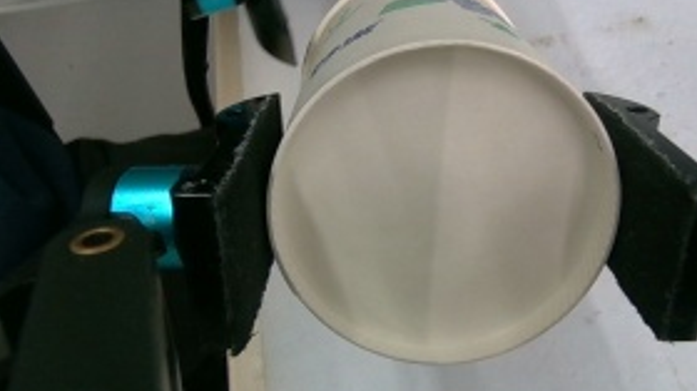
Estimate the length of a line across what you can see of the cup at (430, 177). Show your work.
Physical size ≈ 5.3 cm
Endpoints: (303, 299), (547, 68)
Size in pixels = √((547 − 303)² + (299 − 68)²) = 336 px
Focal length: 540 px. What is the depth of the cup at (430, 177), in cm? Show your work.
Depth = focal length × physical size / size in pixels = 540 × 5.3 / 336 = 8.5 cm
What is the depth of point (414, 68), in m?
0.078
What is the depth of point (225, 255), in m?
0.075
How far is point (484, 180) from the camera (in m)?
0.083
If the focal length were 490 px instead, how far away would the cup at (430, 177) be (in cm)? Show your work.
Depth = focal length × physical size / size in pixels = 490 × 5.3 / 336 = 7.7 cm
